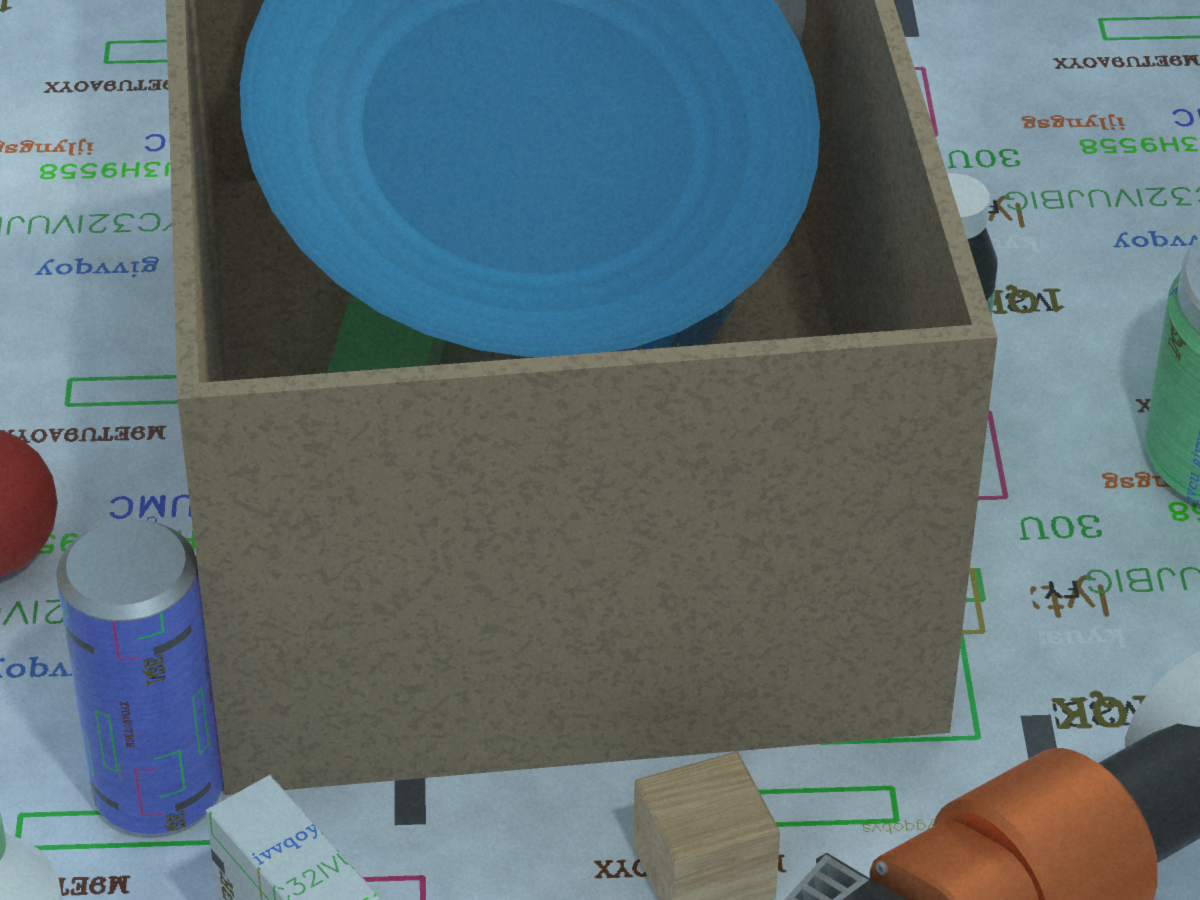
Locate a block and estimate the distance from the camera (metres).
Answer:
[706,832], 1.228 metres

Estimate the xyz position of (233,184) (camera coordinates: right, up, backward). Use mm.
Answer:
(-181, 131, -1577)

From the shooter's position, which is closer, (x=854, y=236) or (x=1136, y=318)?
(x=854, y=236)

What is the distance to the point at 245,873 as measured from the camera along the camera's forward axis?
46.31 inches

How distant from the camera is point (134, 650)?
1.202 metres

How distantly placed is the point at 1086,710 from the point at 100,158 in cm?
58.3

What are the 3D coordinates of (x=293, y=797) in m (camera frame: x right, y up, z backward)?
(-0.125, -0.141, -1.297)

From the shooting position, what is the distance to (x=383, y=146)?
4.301ft

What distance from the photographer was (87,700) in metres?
1.232

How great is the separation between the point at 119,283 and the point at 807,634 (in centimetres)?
43.2

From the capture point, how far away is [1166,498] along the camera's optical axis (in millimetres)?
1423

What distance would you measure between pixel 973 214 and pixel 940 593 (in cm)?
19.7

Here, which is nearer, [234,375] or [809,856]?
[809,856]

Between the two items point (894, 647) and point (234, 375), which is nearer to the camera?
point (894, 647)

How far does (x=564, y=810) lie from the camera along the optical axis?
1292 millimetres

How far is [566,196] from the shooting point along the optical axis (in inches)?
51.60

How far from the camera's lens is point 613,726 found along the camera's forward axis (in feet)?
4.252

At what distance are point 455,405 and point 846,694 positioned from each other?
23.5cm
